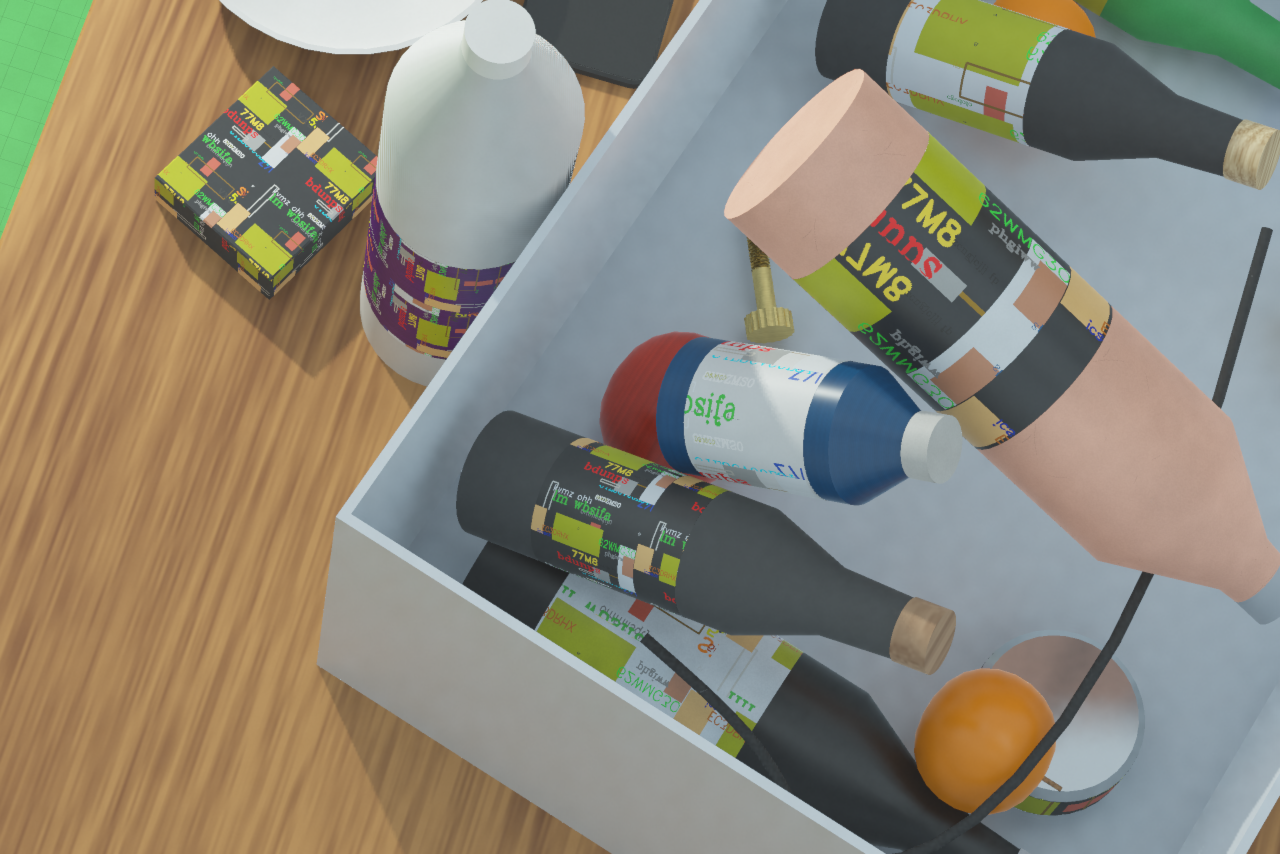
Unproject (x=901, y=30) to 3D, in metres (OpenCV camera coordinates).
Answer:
(0.128, -0.194, 1.873)

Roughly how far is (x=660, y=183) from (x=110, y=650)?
365mm

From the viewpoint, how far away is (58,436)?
1850 mm

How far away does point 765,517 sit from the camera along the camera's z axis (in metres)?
1.69

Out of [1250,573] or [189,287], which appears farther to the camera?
[189,287]

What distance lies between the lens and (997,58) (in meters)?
1.85

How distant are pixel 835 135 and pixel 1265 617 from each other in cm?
30.8

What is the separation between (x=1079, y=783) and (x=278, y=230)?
47.0 centimetres

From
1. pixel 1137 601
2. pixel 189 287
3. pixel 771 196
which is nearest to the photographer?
pixel 771 196

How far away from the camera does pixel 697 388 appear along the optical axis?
5.534 ft

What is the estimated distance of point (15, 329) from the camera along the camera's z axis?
186.6 cm

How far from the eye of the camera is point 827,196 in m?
1.64

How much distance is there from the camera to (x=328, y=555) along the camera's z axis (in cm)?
184.5

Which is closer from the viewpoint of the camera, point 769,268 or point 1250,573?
point 1250,573

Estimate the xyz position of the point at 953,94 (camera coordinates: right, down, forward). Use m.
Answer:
(0.153, -0.162, 1.866)

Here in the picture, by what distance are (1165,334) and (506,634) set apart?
18.38 inches

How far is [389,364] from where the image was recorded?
6.165 feet
